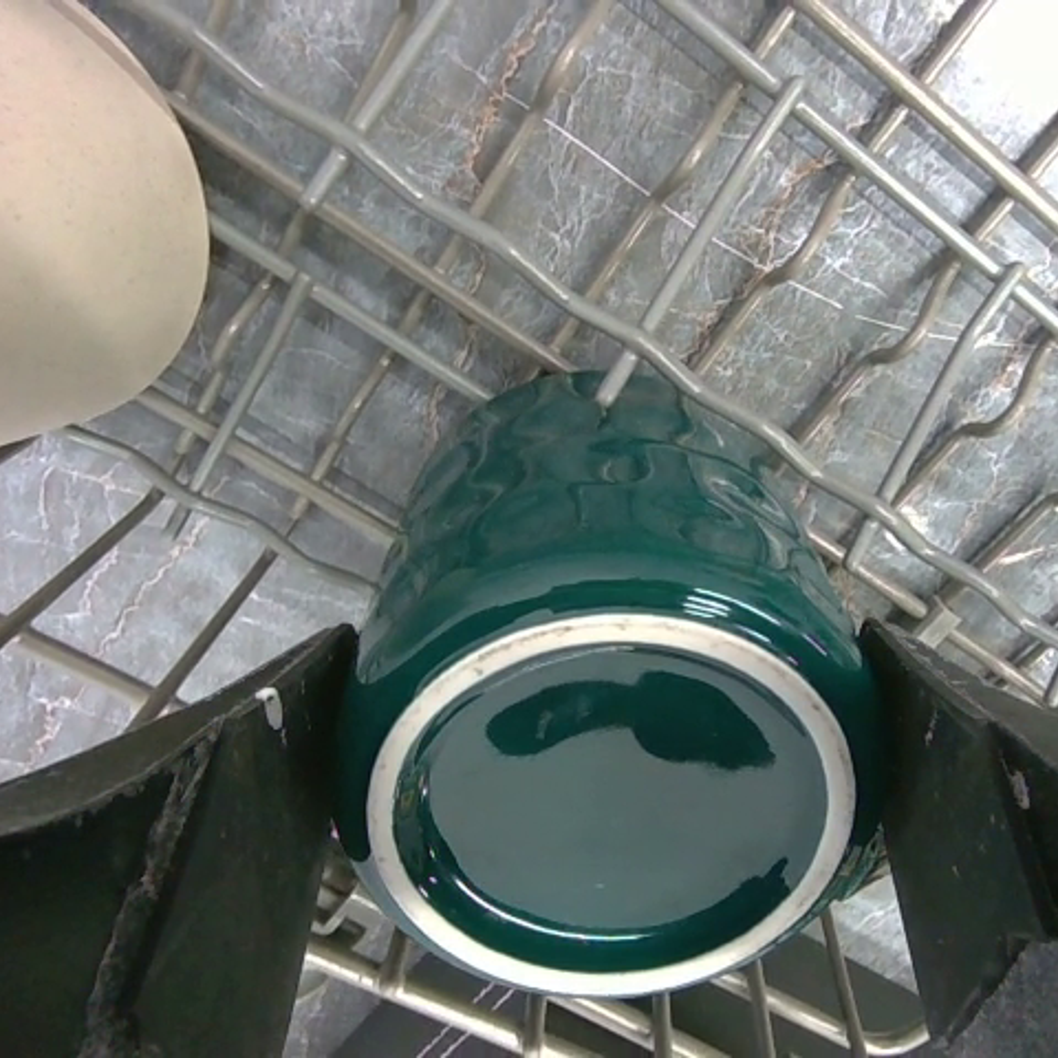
Depth-wise, which is further back, the dish rack or the glossy dark green mug?
A) the dish rack B) the glossy dark green mug
-> A) the dish rack
Sanity check: how long is the glossy dark green mug really?
A) 3.9 inches B) 6.1 inches
-> A) 3.9 inches
Am I right that the glossy dark green mug is wider than 2 inches?
A) Yes B) No
-> A) Yes
